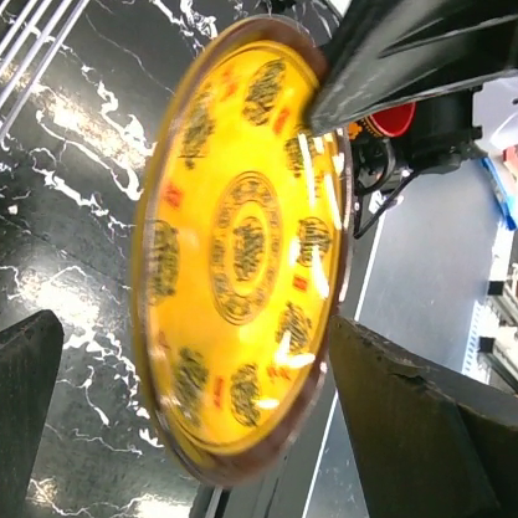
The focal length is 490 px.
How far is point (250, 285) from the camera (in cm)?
17.5
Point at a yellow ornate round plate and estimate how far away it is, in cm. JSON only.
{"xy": [240, 259], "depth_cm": 16.8}
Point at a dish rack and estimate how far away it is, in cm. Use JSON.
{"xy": [16, 62], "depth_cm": 33.9}
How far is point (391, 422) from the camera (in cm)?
10.2
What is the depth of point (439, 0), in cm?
16.4
